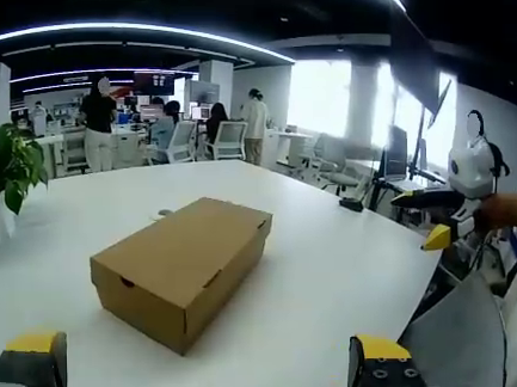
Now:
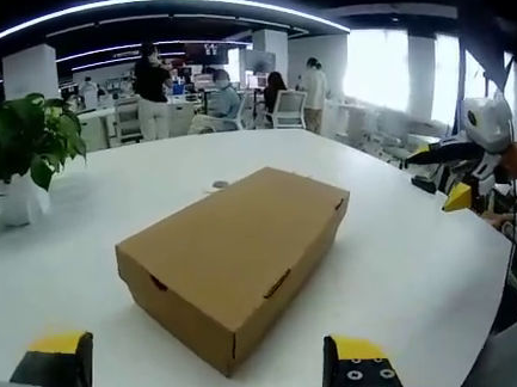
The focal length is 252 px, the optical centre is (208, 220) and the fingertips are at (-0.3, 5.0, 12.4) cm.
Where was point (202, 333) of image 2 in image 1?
[160, 318]
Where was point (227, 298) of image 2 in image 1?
[177, 288]
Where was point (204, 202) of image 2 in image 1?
[155, 225]
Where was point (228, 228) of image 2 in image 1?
[175, 244]
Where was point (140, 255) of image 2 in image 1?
[111, 263]
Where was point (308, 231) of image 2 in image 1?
[236, 244]
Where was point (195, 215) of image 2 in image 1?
[149, 235]
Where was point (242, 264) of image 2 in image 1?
[187, 267]
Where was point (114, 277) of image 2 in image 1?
[84, 287]
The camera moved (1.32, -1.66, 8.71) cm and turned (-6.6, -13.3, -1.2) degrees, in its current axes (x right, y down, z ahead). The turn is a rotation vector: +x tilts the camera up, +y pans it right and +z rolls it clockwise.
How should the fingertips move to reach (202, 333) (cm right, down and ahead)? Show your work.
Same point in image 1: (160, 318)
Lens distortion: small
With the camera's turn undone = (160, 318) rotated by (6.6, 13.3, 1.2) degrees = (218, 284)
Disparity in y = 284 - 333 = -49 px
Pixels from centre = 284 - 220 = 64 px
Depth = (focal length · move down - pixels from centre · move ahead) / disparity = (252 · (-1.66) - 64 · 8.71) / (-49) = (-418.32 - 557.44) / (-49) = -975.76 / (-49) = 19.9 cm
Right of the camera ≈ -0.5 cm
Down from the camera ≈ 9.6 cm
From the fingertips = (right, down, depth) - fingertips = (-0.5, 9.6, 19.9) - (-0.3, 5.0, 12.4) = (-0.2, 4.6, 7.5) cm
Would closing now pinch that exact spot? no
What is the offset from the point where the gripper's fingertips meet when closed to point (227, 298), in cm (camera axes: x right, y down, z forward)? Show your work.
Same point in image 1: (177, 288)
Lens distortion: small
With the camera's turn undone = (177, 288) rotated by (6.6, 13.3, 1.2) degrees = (235, 257)
Disparity in y = 257 - 298 = -41 px
Pixels from centre = 257 - 220 = 37 px
Depth = (focal length · move down - pixels from centre · move ahead) / disparity = (252 · (-1.66) - 37 · 8.71) / (-41) = (-418.32 - 322.27) / (-41) = -740.59 / (-41) = 18.1 cm
Right of the camera ≈ 1.4 cm
Down from the camera ≈ 5.8 cm
From the fingertips = (right, down, depth) - fingertips = (1.4, 5.8, 18.1) - (-0.3, 5.0, 12.4) = (1.7, 0.8, 5.7) cm
Would closing now pinch that exact spot? no
